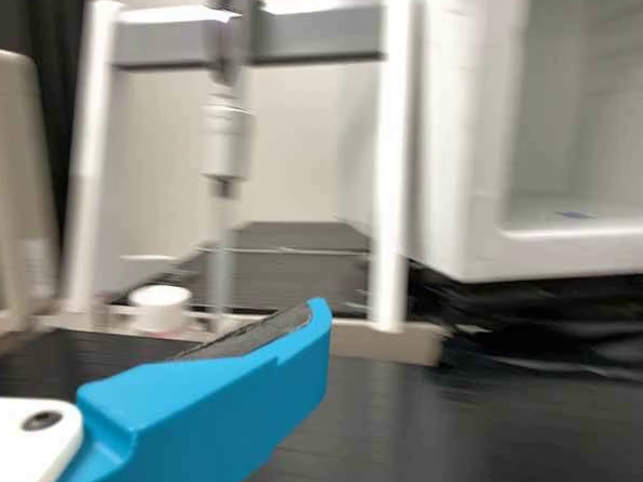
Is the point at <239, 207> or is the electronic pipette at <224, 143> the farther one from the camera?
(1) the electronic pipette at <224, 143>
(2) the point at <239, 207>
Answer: (2) the point at <239, 207>
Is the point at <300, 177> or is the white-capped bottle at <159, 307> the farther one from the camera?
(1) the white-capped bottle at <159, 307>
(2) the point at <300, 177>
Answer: (2) the point at <300, 177>
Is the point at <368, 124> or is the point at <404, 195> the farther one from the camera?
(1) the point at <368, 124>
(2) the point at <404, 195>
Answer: (1) the point at <368, 124>
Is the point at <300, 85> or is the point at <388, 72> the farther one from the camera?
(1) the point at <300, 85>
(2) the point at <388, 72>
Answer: (1) the point at <300, 85>
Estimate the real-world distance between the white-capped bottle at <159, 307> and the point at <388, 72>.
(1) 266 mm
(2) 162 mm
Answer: (1) 266 mm
